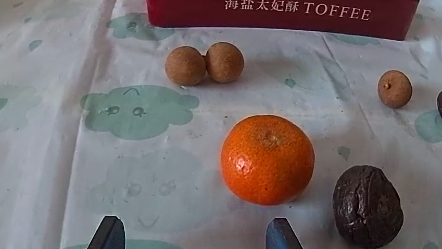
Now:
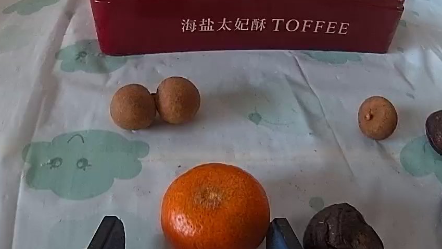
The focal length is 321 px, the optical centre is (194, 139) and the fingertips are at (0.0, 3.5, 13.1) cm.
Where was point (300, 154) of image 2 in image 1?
[329, 113]
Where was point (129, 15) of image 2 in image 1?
out of view
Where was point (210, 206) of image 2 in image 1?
[267, 145]
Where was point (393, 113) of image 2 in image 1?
[408, 84]
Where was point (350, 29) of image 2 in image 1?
[371, 16]
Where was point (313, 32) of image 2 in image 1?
[339, 16]
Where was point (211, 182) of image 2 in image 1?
[267, 126]
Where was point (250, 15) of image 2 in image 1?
out of view
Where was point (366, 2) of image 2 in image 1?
out of view
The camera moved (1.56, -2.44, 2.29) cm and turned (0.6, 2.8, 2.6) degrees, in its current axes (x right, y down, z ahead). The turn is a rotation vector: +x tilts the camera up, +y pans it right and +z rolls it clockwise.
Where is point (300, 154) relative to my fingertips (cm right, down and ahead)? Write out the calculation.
Same point in image 1: (329, 113)
Lens distortion: noticeable, but triangulation still works here
With the camera's turn undone = (329, 113) rotated by (-0.6, -2.8, -2.6) degrees = (310, 111)
Shift in y = 111 − 154 = -43 px
Pixels from centre = 111 − 139 = -28 px
Depth = (focal length × move down − pixels from centre × move ahead) / shift = (321 × (-2.44) − (-28) × 2.29) / (-43) = (-783.24 − (-64.12)) / (-43) = -719.12 / (-43) = 16.7 cm
Right of the camera ≈ 5.7 cm
Down from the camera ≈ 0.8 cm
Offset = (right, down, depth) − fingertips = (5.7, 0.8, 16.7) − (0.0, 3.5, 13.1) = (5.7, -2.7, 3.6) cm
Between the fingers? no
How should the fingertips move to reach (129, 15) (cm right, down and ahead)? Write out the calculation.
Same point in image 1: out of view, so can't triangulate
Depth by eye ≈ 19.0 cm
Right of the camera ≈ -4.1 cm
Down from the camera ≈ -7.8 cm
Offset = (right, down, depth) − fingertips = (-4.1, -7.8, 19.0) − (0.0, 3.5, 13.1) = (-4.1, -11.3, 5.9) cm
Between the fingers? no
